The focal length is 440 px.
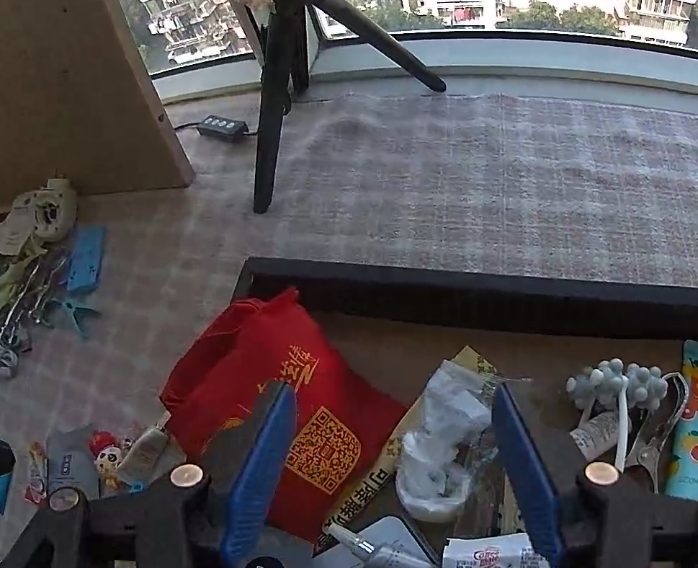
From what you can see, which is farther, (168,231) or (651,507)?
(168,231)

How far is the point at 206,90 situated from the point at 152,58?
100 mm

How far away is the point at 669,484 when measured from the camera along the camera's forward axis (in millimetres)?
175

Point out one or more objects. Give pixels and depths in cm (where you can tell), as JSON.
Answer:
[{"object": "black tray", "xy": [537, 292], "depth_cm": 21.8}, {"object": "red bag", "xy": [274, 370]}]

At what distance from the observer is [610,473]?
0.069m

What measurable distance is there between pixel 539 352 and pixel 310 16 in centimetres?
36.2

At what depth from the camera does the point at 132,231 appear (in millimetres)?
398

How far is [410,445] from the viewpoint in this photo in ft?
0.697

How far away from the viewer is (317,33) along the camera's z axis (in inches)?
15.71

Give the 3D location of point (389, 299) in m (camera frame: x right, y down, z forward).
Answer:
(0.024, 0.009, 0.260)

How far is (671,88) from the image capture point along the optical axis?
0.302 meters

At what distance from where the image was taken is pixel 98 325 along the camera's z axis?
0.357 m

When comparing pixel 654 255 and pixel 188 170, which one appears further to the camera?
pixel 188 170

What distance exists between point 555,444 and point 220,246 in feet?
1.040

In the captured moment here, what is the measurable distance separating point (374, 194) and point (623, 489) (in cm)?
29.3

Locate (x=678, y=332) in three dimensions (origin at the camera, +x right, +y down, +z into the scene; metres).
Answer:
(0.195, 0.031, 0.211)

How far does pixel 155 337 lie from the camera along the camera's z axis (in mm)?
332

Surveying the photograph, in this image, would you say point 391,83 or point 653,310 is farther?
point 391,83
